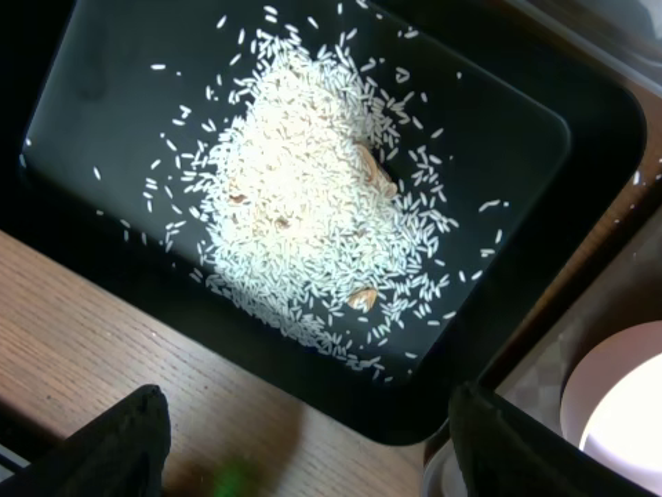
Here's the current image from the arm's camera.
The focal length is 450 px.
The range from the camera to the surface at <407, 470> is 26.7 cm.
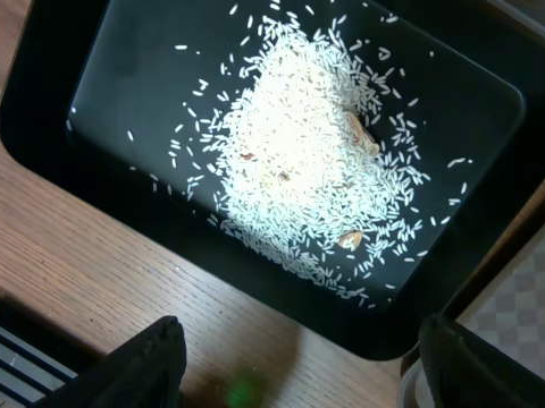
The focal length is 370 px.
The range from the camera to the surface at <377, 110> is 21.3 cm.
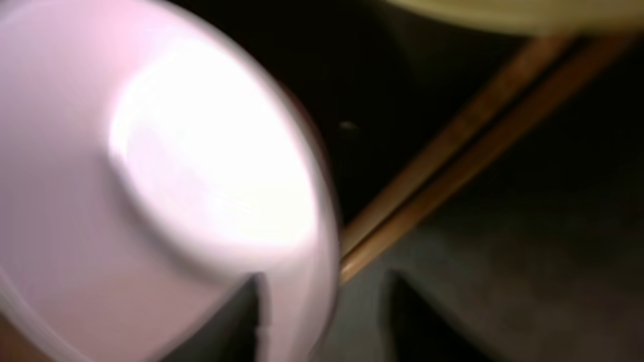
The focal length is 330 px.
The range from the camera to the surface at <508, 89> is 9.8 cm.
